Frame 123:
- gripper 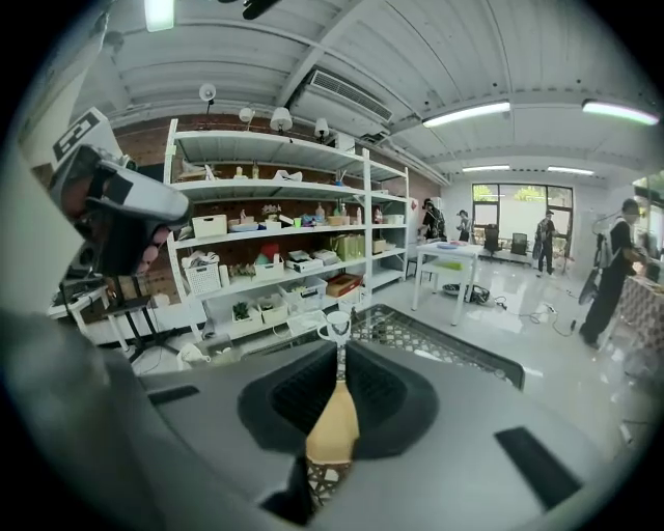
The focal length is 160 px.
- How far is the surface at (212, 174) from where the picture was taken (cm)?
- about 102cm
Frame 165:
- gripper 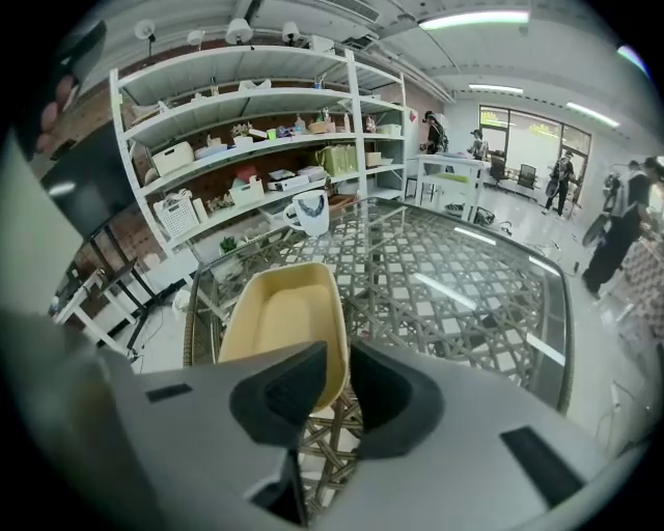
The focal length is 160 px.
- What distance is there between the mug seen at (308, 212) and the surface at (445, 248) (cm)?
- about 29cm
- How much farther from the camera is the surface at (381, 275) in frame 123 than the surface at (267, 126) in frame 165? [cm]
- 129cm
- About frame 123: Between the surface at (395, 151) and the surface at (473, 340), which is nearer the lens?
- the surface at (473, 340)
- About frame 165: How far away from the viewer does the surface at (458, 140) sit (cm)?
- about 291cm
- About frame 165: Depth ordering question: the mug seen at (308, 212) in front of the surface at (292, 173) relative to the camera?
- yes
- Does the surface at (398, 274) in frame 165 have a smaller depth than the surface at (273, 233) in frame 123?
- yes
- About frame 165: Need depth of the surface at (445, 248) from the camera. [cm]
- about 28cm
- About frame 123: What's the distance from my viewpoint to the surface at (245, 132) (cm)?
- about 95cm
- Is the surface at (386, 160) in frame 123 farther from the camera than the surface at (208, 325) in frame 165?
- yes
